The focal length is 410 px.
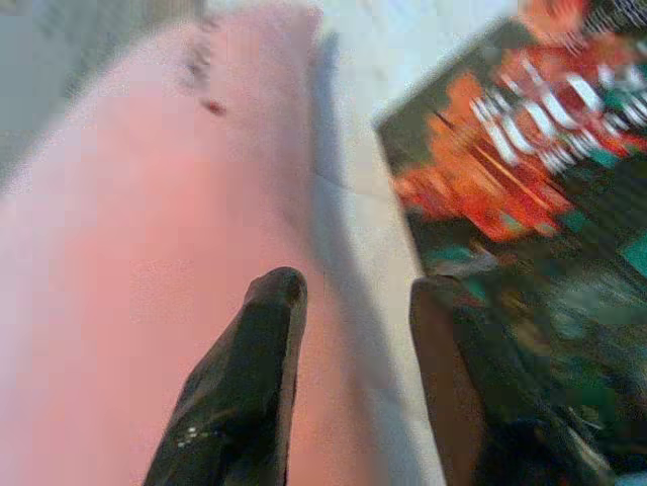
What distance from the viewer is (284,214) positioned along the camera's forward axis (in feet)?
0.620

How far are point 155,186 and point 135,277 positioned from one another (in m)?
0.044

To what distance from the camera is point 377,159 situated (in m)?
0.248

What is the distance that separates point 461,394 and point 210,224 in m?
0.132

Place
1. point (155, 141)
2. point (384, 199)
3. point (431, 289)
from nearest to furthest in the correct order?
point (431, 289), point (155, 141), point (384, 199)

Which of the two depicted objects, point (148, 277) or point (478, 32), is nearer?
point (148, 277)

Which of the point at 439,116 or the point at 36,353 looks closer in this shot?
the point at 36,353

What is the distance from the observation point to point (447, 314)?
76mm

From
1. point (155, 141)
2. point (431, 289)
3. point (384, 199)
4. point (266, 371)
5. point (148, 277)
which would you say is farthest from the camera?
point (384, 199)

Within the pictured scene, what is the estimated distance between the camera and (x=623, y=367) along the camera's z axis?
0.140 metres

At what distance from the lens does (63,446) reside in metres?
0.149

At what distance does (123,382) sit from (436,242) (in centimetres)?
14.6

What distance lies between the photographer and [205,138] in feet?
0.644

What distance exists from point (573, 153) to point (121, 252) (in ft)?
0.639

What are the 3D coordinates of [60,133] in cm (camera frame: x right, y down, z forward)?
(-15.9, -6.5, 24.1)

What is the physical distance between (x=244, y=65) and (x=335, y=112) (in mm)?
85

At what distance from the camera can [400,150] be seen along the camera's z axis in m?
0.237

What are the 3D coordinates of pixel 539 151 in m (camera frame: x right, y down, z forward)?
(0.093, -0.041, 0.182)

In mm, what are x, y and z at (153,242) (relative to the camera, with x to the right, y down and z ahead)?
(-74, 0, 173)

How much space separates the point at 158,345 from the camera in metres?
0.153

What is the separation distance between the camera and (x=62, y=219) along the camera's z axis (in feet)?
0.645

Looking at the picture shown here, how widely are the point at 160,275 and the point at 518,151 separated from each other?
0.165 meters
